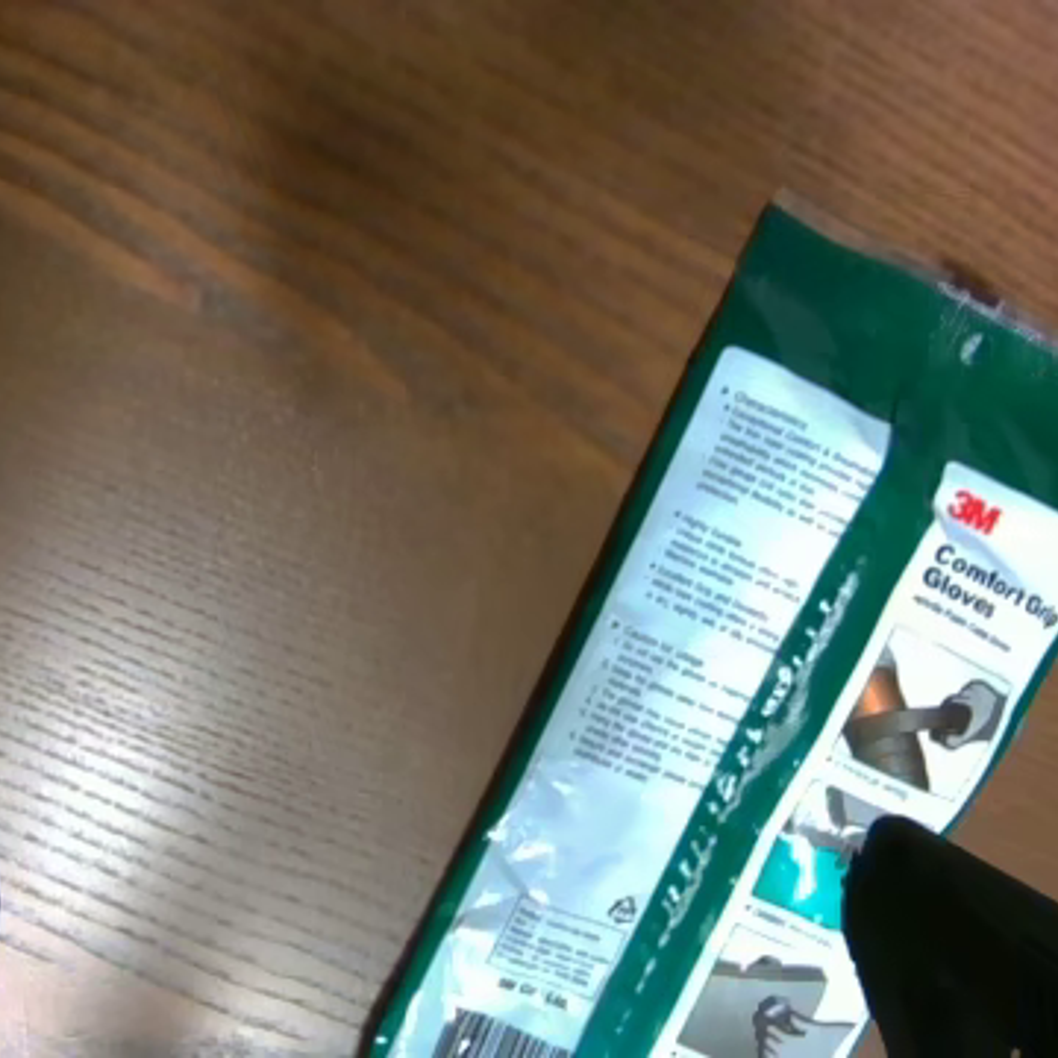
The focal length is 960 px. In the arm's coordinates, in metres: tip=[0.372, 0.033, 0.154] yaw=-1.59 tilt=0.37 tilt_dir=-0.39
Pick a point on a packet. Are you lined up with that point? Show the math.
Packet: at (891, 489)
Spot straight below the gripper: (323, 590)
Offset right in the picture ≈ 0.153 m
Offset up in the picture ≈ 0.028 m
Picture right, in the arm's axes = (cos(yaw), sin(yaw)) = (cos(-1.59), sin(-1.59)) = (-0.019, -1.000)
Picture up, in the arm's axes = (-sin(yaw), cos(yaw)) = (1.000, -0.019)
Move = offset right * picture right + offset up * picture up = 0.153 * (-0.019, -1.000) + 0.028 * (1.000, -0.019) = (0.025, -0.154) m
Target = tip + move = (0.372, 0.033) + (0.025, -0.154) = (0.397, -0.121) m
Length of the move = sqrt(0.025^2 + (-0.154)^2) = 0.156 m
Lined up (within 0.02 m)? 0.156 >= 0.02, so no
